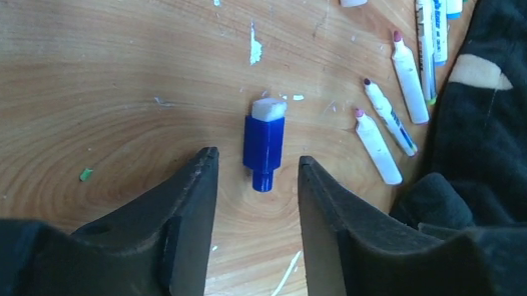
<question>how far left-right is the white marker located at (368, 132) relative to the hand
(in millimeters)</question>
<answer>right by 68 millimeters</answer>
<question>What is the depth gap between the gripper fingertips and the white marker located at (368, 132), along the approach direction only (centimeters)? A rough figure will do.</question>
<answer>7 centimeters</answer>
